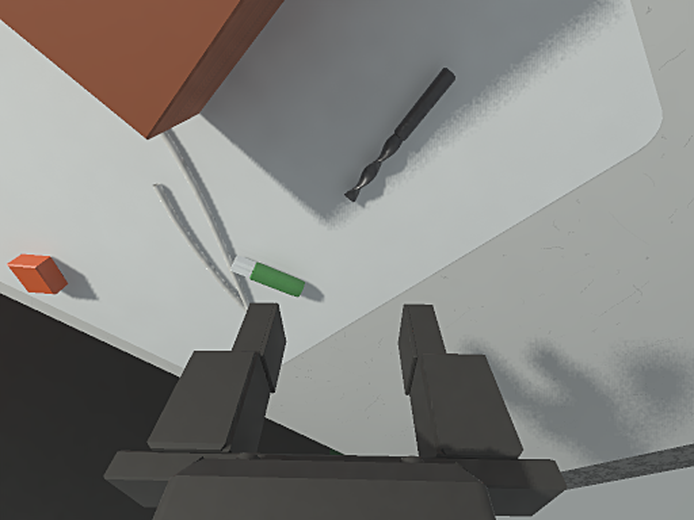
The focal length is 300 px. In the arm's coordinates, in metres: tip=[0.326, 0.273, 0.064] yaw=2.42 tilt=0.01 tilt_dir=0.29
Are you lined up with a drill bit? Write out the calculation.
Drill bit: at (405, 127)
Spot straight below the gripper: (347, 206)
Error right in the image ≈ 0.032 m
Error up in the image ≈ 0.051 m
Image right, in the arm's axes = (cos(yaw), sin(yaw)) = (cos(2.42), sin(2.42)) = (-0.751, 0.661)
Image up, in the arm's axes = (-sin(yaw), cos(yaw)) = (-0.661, -0.751)
Move = error right * image right + error up * image up = 0.032 * (-0.751, 0.661) + 0.051 * (-0.661, -0.751) = (-0.058, -0.017) m
New position = tip + move = (0.326, 0.273) + (-0.058, -0.017) = (0.268, 0.256) m
Length of the move = sqrt((-0.058)^2 + (-0.017)^2) = 0.060 m
Lined up (within 0.02 m)? 0.060 >= 0.02, so no
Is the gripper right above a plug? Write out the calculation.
Plug: at (267, 276)
Spot straight below the gripper: (347, 206)
Error right in the image ≈ -0.060 m
Error up in the image ≈ -0.053 m
Image right, in the arm's axes = (cos(yaw), sin(yaw)) = (cos(2.42), sin(2.42)) = (-0.751, 0.661)
Image up, in the arm's axes = (-sin(yaw), cos(yaw)) = (-0.661, -0.751)
Move = error right * image right + error up * image up = -0.060 * (-0.751, 0.661) + (-0.053) * (-0.661, -0.751) = (0.080, 0.000) m
New position = tip + move = (0.326, 0.273) + (0.080, 0.000) = (0.406, 0.273) m
Length of the move = sqrt(0.080^2 + 0.000^2) = 0.080 m
Lined up (within 0.02 m)? 0.080 >= 0.02, so no
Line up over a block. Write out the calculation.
Block: at (38, 274)
Spot straight below the gripper: (347, 206)
Error right in the image ≈ -0.233 m
Error up in the image ≈ -0.050 m
Image right, in the arm's axes = (cos(yaw), sin(yaw)) = (cos(2.42), sin(2.42)) = (-0.751, 0.661)
Image up, in the arm's axes = (-sin(yaw), cos(yaw)) = (-0.661, -0.751)
Move = error right * image right + error up * image up = -0.233 * (-0.751, 0.661) + (-0.050) * (-0.661, -0.751) = (0.208, -0.116) m
New position = tip + move = (0.326, 0.273) + (0.208, -0.116) = (0.534, 0.157) m
Length of the move = sqrt(0.208^2 + (-0.116)^2) = 0.238 m
Lined up already (within 0.02 m)? 0.238 >= 0.02, so no
